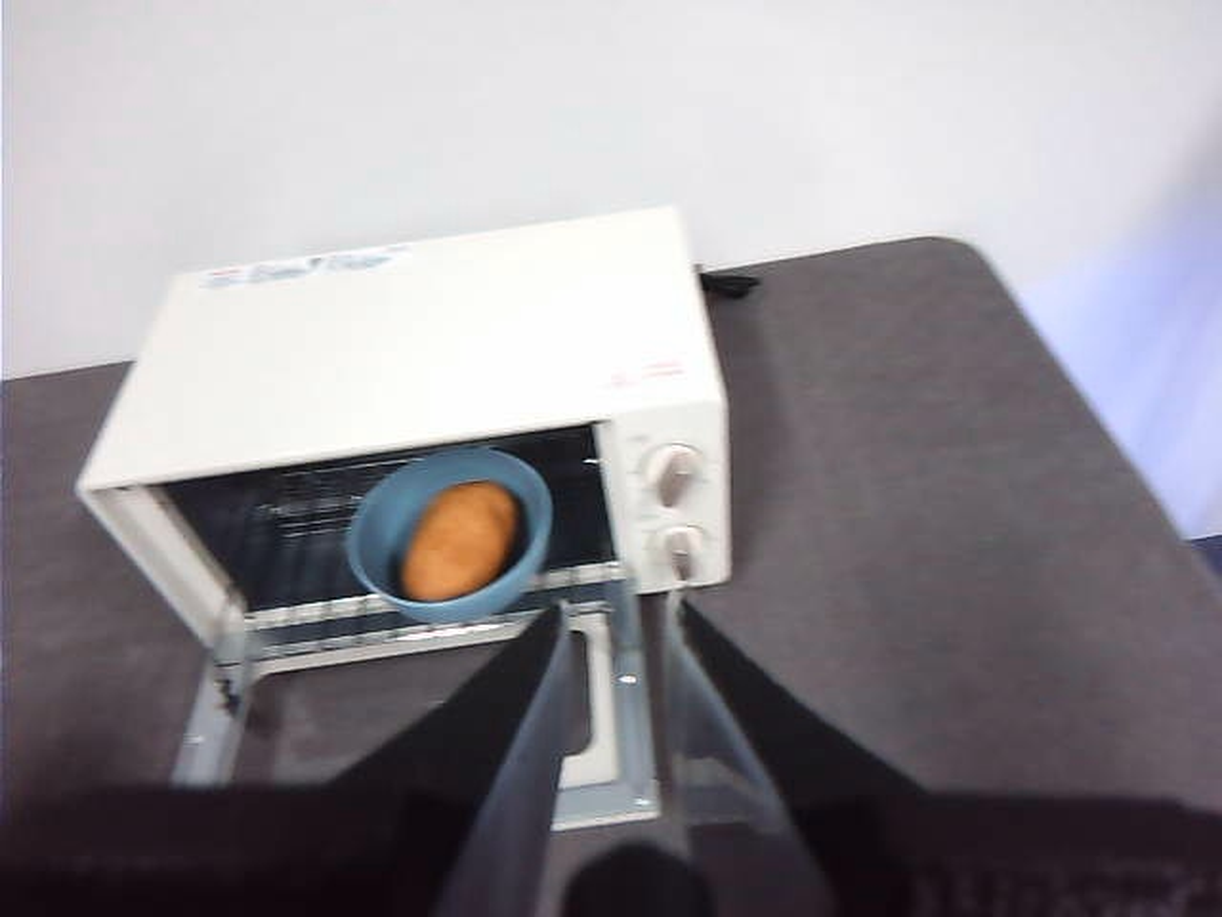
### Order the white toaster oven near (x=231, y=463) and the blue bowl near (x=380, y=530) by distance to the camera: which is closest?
the white toaster oven

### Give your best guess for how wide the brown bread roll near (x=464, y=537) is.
2.2 in

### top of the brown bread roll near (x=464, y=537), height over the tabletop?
5.2 in

